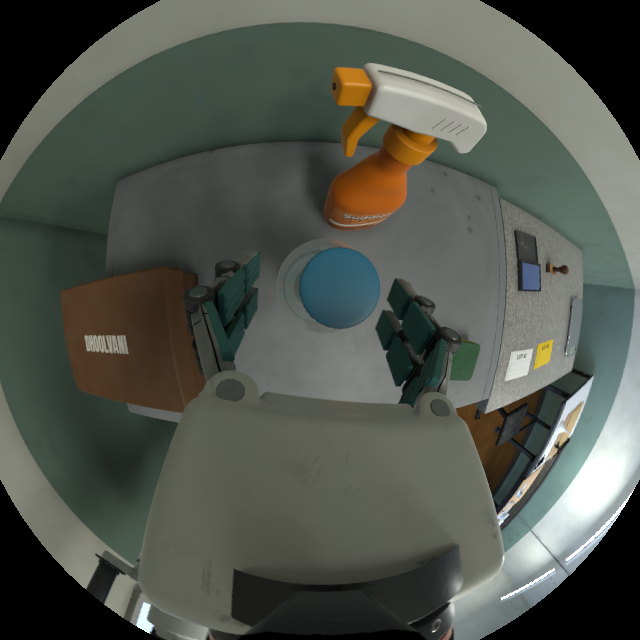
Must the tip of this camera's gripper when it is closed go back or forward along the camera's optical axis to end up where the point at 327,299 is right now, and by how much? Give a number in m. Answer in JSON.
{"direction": "back", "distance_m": 0.052}

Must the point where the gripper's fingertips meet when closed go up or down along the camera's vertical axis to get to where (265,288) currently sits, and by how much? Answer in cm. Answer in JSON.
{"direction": "up", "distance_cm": 2.8}

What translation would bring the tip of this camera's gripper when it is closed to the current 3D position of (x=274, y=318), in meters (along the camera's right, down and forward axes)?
(-0.063, 0.012, 0.133)

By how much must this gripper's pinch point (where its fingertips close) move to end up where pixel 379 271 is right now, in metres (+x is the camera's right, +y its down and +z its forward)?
(0.079, -0.053, 0.135)

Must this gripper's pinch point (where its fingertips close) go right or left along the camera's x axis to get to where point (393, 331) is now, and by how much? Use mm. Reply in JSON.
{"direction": "right", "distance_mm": 48}

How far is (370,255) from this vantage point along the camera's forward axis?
0.279 meters

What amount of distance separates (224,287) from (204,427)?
0.069 m

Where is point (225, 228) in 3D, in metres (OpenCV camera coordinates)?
(-0.129, -0.125, 0.256)

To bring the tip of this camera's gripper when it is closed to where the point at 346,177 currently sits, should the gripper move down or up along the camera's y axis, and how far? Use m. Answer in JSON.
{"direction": "up", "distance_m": 0.114}

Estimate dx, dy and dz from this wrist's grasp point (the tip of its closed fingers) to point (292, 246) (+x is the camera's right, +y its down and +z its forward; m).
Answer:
(-0.039, -0.082, 0.120)

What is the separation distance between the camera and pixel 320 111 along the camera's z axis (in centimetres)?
17.8

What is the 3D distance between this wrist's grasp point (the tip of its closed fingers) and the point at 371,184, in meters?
0.106

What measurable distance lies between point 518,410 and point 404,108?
181.8cm

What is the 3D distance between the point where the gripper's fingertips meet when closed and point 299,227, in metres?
0.162

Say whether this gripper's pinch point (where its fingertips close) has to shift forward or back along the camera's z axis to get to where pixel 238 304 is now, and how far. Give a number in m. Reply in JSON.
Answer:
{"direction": "back", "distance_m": 0.038}

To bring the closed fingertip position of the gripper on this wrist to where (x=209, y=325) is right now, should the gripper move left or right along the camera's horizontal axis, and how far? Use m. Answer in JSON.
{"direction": "left", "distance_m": 0.042}

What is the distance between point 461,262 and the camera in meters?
0.293

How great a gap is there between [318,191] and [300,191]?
0.025 meters

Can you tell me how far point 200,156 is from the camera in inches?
9.08

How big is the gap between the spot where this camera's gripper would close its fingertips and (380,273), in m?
0.166
